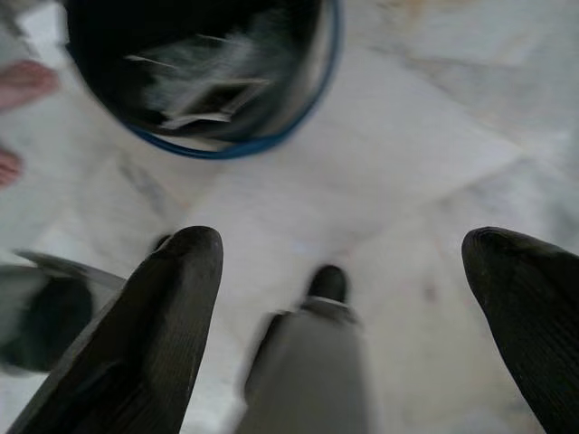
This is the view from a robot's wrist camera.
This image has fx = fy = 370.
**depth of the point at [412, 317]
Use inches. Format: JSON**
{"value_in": 24.9}

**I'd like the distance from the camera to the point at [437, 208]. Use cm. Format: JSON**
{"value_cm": 62.7}

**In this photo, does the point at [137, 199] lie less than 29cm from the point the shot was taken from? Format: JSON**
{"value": false}

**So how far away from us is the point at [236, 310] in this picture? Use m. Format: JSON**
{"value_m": 0.672}

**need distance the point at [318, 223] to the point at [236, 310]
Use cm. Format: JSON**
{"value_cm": 22.1}

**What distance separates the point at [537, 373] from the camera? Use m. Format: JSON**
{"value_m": 0.070}

